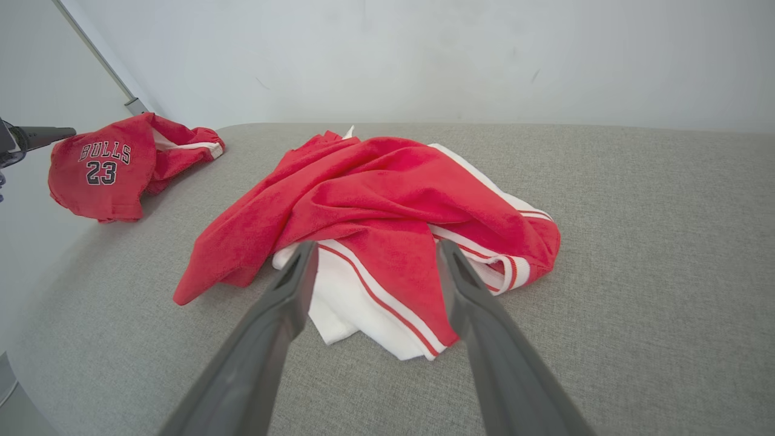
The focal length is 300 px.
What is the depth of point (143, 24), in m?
0.676
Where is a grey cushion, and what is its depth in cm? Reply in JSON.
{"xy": [646, 317], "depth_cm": 17.3}
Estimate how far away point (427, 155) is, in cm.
25.1
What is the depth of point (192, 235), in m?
0.326
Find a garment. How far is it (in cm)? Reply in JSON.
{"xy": [378, 195], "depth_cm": 21.4}
